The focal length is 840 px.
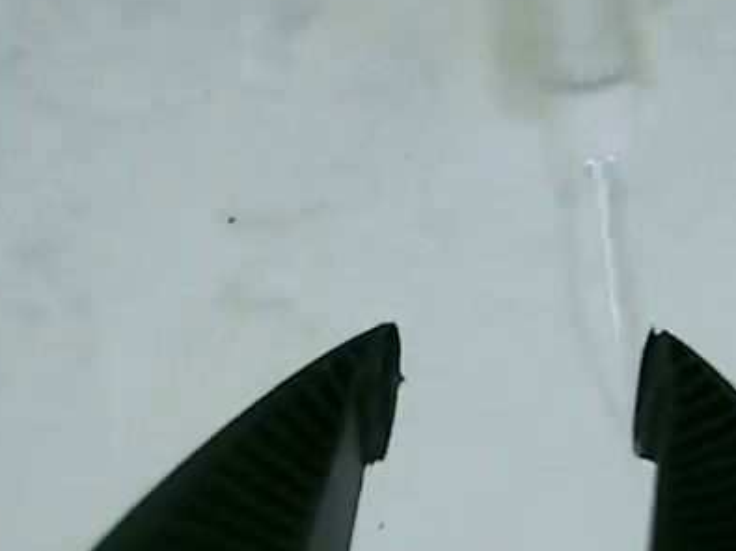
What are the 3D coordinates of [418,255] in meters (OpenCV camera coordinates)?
(0.013, -0.005, 0.218)

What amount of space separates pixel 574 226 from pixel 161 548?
146mm

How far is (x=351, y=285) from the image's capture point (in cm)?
22.3

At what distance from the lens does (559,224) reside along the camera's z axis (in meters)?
0.211

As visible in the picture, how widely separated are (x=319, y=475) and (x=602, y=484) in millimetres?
166

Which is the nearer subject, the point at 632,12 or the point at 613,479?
the point at 632,12

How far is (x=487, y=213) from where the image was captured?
21.1 cm

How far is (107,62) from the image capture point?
201 millimetres

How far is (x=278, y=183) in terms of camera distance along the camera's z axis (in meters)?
0.212

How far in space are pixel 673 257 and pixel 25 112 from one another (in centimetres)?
16.3

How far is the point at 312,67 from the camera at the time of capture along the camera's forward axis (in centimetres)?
19.8

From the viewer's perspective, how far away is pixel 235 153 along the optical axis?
20.9 centimetres

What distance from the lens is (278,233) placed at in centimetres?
21.8

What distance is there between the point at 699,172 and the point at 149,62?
0.134 meters

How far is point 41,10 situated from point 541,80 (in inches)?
4.45

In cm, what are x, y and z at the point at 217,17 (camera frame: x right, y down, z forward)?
(-3.4, -5.8, 19.4)

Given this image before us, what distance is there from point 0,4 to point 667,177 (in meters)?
0.159

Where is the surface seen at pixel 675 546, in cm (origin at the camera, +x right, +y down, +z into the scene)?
(3.3, 2.9, 8.8)

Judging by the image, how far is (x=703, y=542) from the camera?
0.088 meters
